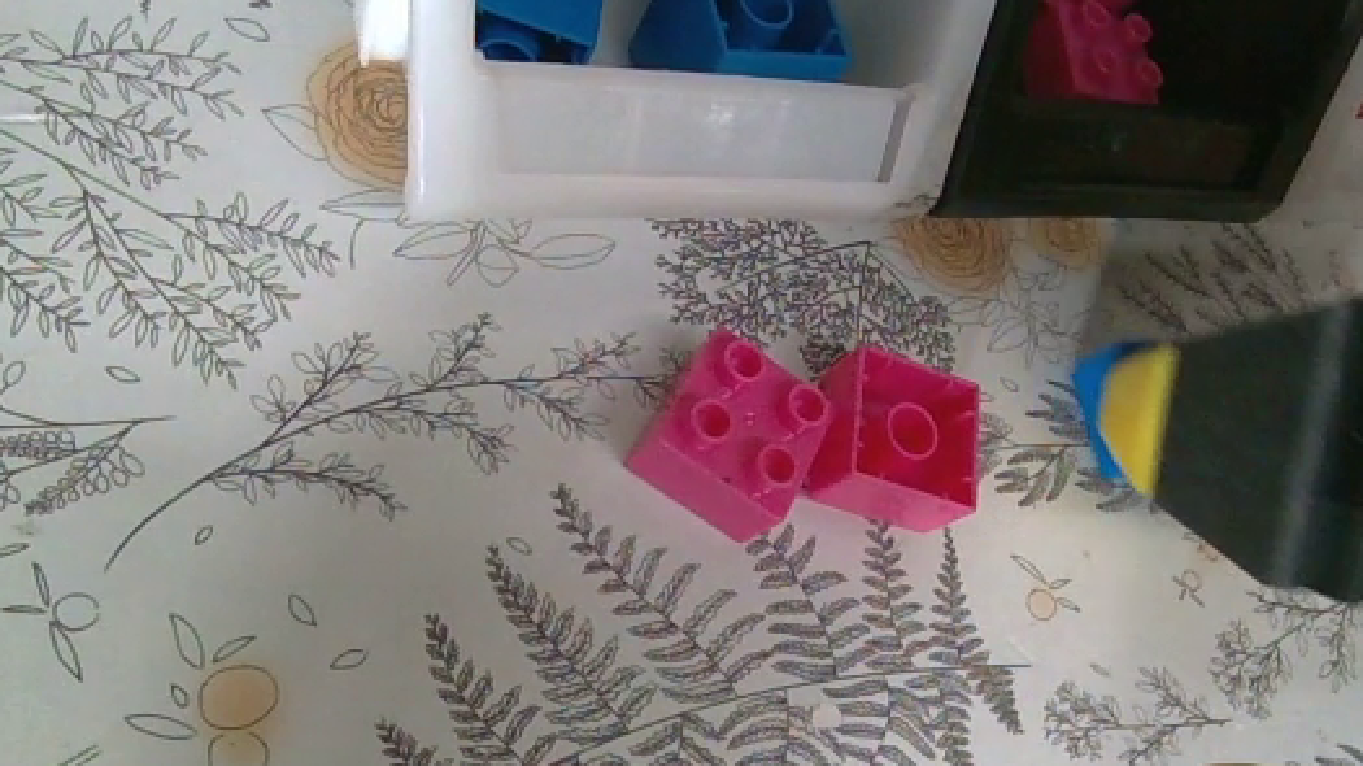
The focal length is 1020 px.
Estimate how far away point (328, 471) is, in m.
0.193
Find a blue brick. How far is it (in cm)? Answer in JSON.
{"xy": [738, 9], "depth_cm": 21.3}
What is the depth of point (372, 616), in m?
0.188
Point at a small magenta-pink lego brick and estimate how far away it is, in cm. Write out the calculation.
Pixel: (738, 432)
Edges: (691, 511), (786, 368)
Size in pixels = sqrt((786 - 691)^2 + (511 - 368)^2) = 172 px
Physical size ≈ 3.6 cm
Distance = focal length * physical size / size in pixels = 1020 * 3.6 / 172 = 21.3 cm
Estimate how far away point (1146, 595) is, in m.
0.258
